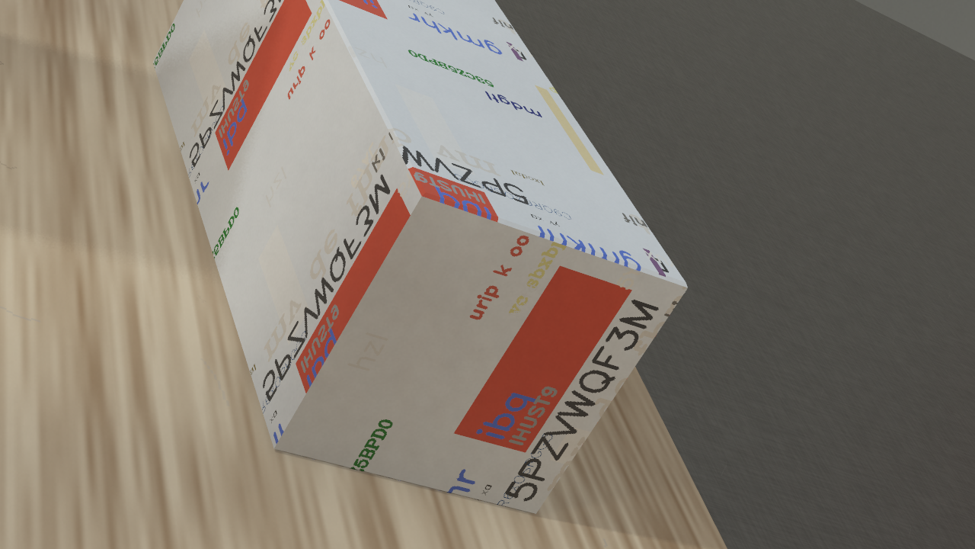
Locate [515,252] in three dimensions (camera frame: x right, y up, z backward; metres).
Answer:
(0.006, 0.005, -0.389)

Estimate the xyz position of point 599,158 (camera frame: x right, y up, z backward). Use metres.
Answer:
(0.028, 0.030, -0.452)

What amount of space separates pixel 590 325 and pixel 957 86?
5.10 metres

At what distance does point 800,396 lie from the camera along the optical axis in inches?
100.61

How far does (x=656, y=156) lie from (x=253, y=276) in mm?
2755

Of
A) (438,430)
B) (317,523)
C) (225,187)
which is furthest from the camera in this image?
(225,187)

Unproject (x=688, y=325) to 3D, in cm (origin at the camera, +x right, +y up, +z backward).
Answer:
(28.8, -7.4, -255.8)

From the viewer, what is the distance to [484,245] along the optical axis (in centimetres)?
38.5

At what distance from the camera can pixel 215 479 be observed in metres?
0.38

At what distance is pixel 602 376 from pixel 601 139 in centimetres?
268.2

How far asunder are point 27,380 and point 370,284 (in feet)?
0.25

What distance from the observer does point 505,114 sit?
17.44 inches

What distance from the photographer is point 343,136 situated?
415 millimetres

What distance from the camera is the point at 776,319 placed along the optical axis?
9.093ft

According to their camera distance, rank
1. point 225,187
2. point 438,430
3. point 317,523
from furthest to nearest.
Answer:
point 225,187, point 438,430, point 317,523

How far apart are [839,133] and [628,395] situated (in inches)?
141.63

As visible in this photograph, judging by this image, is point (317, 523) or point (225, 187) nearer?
point (317, 523)

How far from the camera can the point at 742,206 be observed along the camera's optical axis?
317.7 cm

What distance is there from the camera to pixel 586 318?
0.41 m

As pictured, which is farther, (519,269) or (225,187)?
(225,187)

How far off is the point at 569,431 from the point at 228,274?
0.316 feet

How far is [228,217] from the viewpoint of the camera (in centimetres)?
46.0
